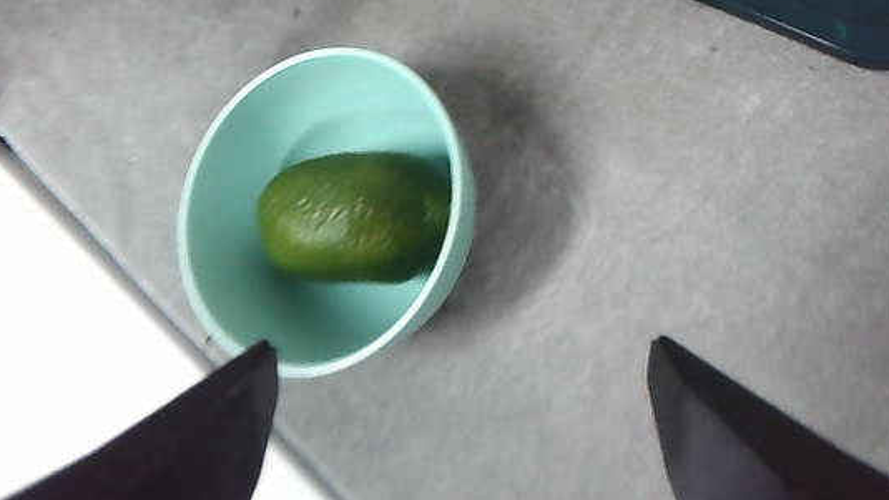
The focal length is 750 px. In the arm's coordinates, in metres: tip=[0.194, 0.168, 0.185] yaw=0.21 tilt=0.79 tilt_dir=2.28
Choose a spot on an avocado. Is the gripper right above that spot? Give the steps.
Avocado: at (354, 216)
Spot straight below the gripper: (660, 393)
Offset right in the image: about -0.091 m
Offset up in the image: about 0.058 m
Image right, in the arm's axes = (cos(yaw), sin(yaw)) = (cos(0.21), sin(0.21)) = (0.978, 0.208)
Image up, in the arm's axes = (-sin(yaw), cos(yaw)) = (-0.208, 0.978)
Move = offset right * image right + offset up * image up = -0.091 * (0.978, 0.208) + 0.058 * (-0.208, 0.978) = (-0.101, 0.038) m
Goal = tip + move = (0.194, 0.168) + (-0.101, 0.038) = (0.093, 0.206) m
Distance to move = sqrt((-0.101)^2 + 0.038^2) = 0.108 m
Lined up (within 0.02 m)? 0.108 >= 0.02, so no
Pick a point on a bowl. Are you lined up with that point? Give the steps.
Bowl: at (230, 263)
Spot straight below the gripper: (660, 393)
Offset right in the image: about -0.152 m
Offset up in the image: about 0.048 m
Image right, in the arm's axes = (cos(yaw), sin(yaw)) = (cos(0.21), sin(0.21)) = (0.978, 0.208)
Image up, in the arm's axes = (-sin(yaw), cos(yaw)) = (-0.208, 0.978)
Move = offset right * image right + offset up * image up = -0.152 * (0.978, 0.208) + 0.048 * (-0.208, 0.978) = (-0.159, 0.015) m
Goal = tip + move = (0.194, 0.168) + (-0.159, 0.015) = (0.035, 0.183) m
Distance to move = sqrt((-0.159)^2 + 0.015^2) = 0.160 m
Lined up (within 0.02 m)? 0.160 >= 0.02, so no
